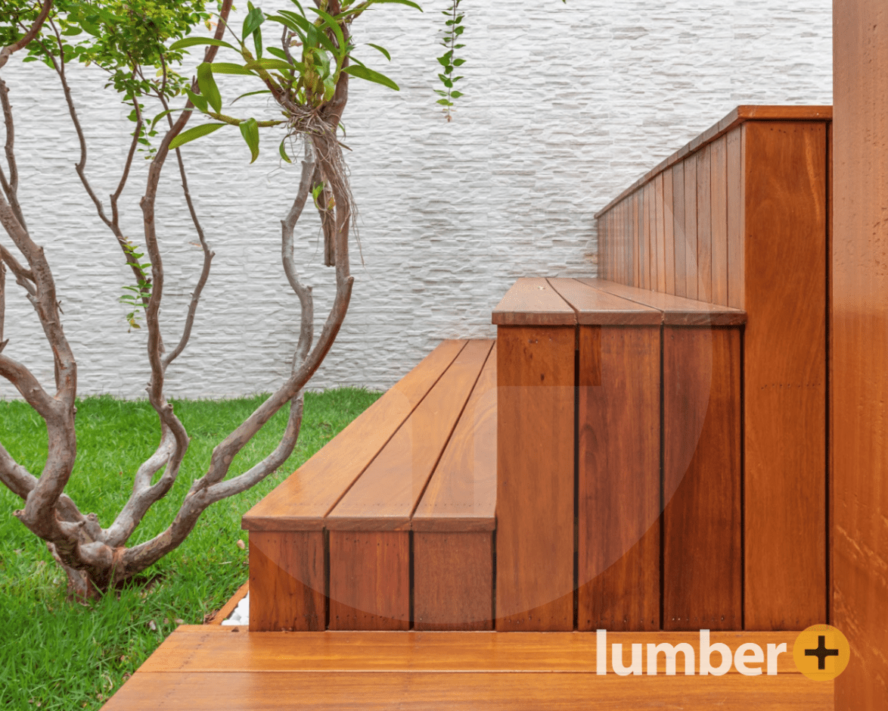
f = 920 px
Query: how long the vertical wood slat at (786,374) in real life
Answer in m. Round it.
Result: 0.9 m
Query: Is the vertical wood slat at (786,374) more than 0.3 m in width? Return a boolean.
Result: false
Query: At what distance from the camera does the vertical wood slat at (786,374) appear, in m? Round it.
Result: 1.6 m
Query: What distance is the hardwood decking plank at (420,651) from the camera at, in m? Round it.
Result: 1.6 m
